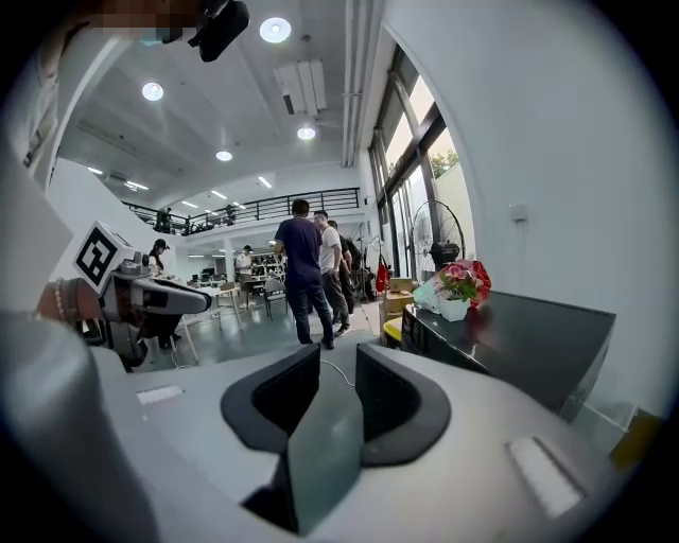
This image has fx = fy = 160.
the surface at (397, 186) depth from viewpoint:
9.3 feet.
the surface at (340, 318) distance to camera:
7.6 feet.
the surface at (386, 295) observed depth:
5.6 feet.
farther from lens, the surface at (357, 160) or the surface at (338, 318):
The surface at (357, 160).
